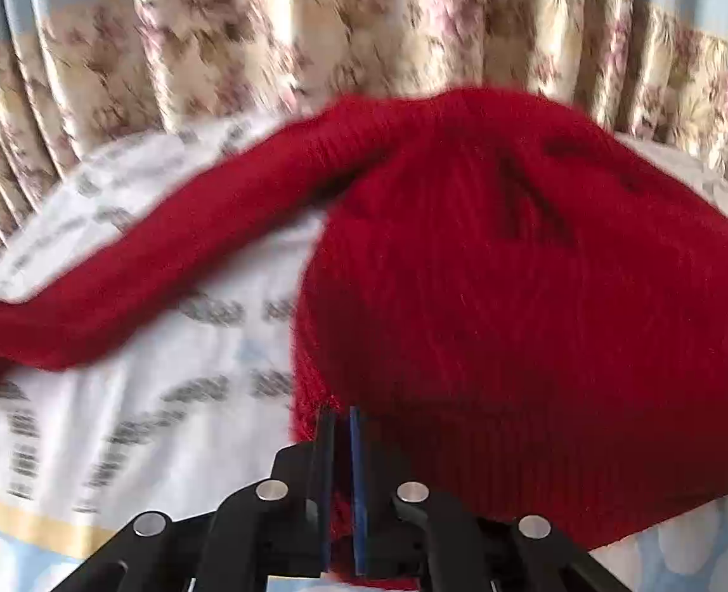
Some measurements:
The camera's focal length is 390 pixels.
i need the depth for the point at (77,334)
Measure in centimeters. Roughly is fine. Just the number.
20
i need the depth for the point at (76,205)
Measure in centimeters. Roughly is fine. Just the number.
35
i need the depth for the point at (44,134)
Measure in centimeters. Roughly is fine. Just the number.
54
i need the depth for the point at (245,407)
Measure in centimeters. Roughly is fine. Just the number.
18
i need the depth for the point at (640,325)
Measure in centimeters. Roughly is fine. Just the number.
18
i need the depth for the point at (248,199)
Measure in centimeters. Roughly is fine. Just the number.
27
